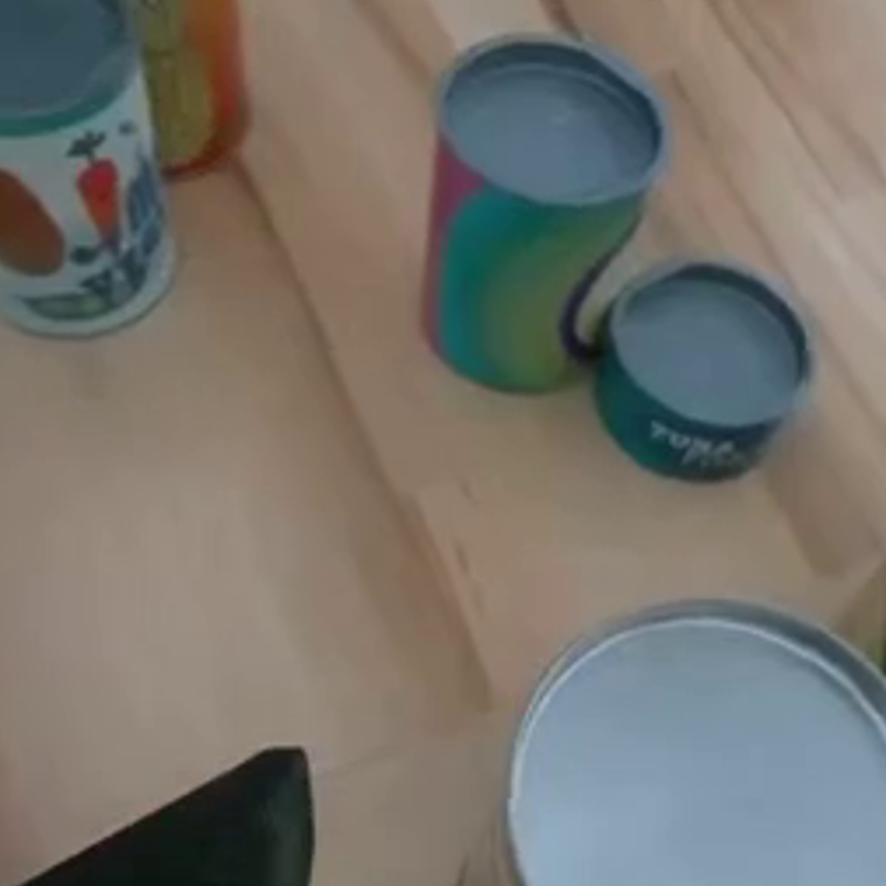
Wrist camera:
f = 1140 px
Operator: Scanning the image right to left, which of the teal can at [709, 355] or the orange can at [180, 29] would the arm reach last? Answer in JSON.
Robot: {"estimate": "the orange can"}
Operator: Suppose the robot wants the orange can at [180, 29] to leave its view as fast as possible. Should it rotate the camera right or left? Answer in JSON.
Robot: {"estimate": "right"}
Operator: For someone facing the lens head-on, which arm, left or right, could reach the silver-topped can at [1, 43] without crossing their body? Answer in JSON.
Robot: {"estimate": "right"}
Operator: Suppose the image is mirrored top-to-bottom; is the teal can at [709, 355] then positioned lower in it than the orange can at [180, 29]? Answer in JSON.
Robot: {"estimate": "no"}
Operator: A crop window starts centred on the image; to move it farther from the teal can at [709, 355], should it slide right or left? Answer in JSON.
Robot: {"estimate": "left"}
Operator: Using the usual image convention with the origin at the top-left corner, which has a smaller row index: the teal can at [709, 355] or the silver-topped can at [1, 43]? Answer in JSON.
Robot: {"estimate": "the silver-topped can"}
